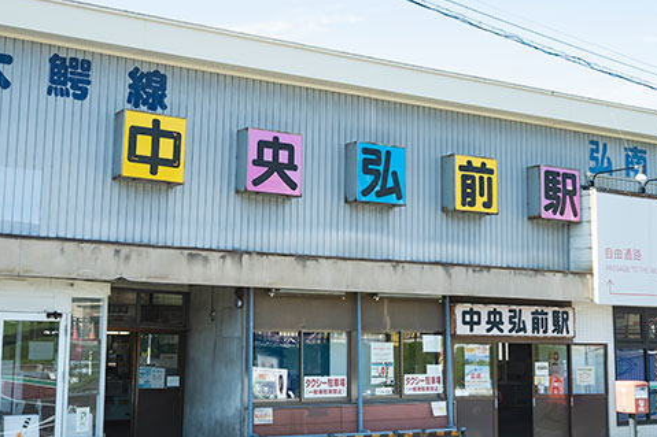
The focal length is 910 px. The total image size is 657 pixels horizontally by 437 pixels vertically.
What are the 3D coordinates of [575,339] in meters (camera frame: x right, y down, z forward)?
(5.07, 2.49, 19.46)

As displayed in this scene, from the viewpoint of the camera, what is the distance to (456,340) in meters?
18.0

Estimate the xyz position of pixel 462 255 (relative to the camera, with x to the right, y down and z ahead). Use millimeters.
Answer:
(2609, 718, 18140)

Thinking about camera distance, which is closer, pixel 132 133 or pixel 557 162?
pixel 132 133

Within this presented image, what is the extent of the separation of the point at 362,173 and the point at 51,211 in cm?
579

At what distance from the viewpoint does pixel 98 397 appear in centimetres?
1437

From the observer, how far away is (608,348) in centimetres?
2000

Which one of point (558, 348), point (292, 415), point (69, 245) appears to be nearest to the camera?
point (69, 245)

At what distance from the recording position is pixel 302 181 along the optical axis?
16269 mm

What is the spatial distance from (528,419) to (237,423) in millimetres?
7351

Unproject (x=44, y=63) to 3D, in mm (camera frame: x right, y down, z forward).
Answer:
(-4467, -2442, 13872)

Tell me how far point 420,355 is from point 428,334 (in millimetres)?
436

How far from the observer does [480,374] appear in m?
18.3

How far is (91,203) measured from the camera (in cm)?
1411

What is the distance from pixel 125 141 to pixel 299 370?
200 inches

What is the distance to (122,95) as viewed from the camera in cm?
1452

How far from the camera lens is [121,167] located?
1413cm

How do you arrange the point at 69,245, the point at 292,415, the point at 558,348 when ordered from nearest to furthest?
the point at 69,245 < the point at 292,415 < the point at 558,348

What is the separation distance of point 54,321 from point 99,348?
0.93 meters

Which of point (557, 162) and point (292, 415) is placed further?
point (557, 162)

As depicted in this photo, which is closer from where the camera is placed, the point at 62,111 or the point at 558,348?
the point at 62,111

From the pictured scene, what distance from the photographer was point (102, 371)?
1442 centimetres

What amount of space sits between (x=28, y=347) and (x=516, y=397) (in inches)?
440
